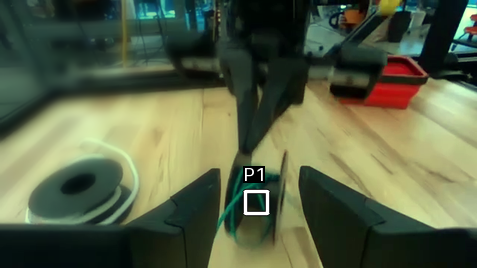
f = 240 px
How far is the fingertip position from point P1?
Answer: 60mm.
